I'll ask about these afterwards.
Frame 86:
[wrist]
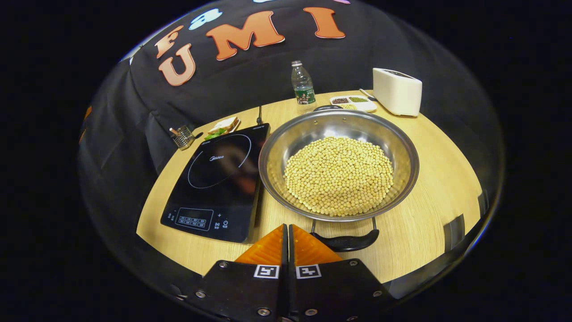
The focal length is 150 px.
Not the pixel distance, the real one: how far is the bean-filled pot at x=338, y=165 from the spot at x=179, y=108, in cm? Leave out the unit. 97.5
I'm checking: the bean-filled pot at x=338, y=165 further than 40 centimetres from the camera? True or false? False
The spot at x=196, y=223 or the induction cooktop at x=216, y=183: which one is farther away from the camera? induction cooktop at x=216, y=183
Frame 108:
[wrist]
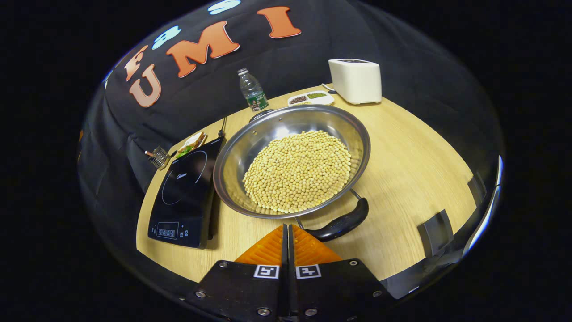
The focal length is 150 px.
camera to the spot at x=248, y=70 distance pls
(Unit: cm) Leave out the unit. 53.2
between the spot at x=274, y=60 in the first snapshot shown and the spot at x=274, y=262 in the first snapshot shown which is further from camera spot at x=274, y=60 in the first snapshot shown
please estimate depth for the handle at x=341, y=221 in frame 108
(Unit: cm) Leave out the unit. 12.8
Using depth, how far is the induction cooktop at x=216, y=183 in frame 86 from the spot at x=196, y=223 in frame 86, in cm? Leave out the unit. 9.6
